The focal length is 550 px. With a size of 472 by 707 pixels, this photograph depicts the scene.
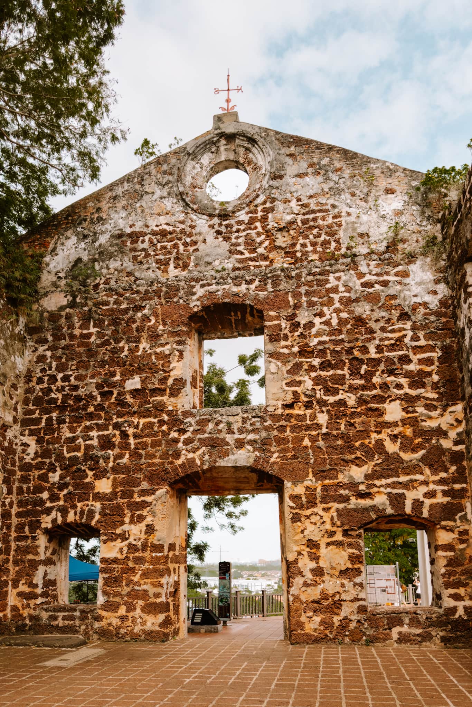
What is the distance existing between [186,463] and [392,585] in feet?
21.6

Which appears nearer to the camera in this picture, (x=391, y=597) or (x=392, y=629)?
(x=392, y=629)

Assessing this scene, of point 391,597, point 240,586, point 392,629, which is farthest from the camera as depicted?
point 240,586

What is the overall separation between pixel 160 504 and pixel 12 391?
9.16 feet

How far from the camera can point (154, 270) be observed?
8500mm

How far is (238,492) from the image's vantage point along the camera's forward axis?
28.9 feet

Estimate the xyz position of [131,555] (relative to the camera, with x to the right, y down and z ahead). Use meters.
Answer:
(-1.38, 2.67, 7.27)

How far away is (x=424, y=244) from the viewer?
25.5ft

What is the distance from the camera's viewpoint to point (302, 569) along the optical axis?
269 inches

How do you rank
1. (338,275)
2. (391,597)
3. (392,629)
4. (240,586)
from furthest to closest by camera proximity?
(240,586) > (391,597) > (338,275) > (392,629)

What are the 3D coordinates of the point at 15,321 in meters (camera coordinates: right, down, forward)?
(-3.36, -0.49, 8.38)

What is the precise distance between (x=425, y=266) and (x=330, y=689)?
535 cm

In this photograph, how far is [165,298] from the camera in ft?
27.2

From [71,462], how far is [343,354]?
13.5 feet

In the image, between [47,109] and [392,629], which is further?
[47,109]

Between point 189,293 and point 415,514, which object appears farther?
point 189,293

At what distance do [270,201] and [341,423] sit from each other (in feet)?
11.7

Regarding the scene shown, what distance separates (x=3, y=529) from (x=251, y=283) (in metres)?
4.86

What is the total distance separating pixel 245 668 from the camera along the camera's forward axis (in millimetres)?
5531

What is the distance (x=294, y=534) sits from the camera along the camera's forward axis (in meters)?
6.96

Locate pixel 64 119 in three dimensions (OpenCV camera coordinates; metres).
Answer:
(-2.73, -3.73, 8.79)

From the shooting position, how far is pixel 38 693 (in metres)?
4.76

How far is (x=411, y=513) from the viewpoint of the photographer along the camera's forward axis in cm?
675
